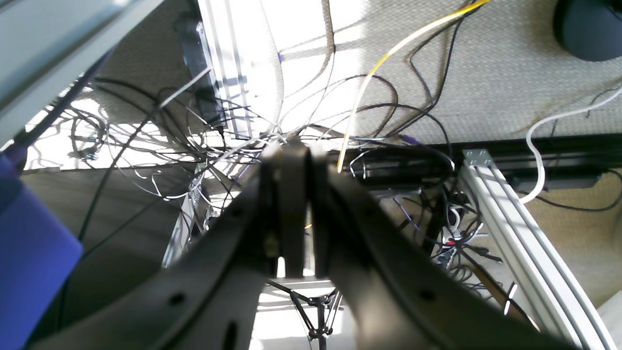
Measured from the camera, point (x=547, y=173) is 32.2 inches away.
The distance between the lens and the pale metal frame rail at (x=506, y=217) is 24.4 inches.
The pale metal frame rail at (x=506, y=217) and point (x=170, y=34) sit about 28.9 inches from each other.
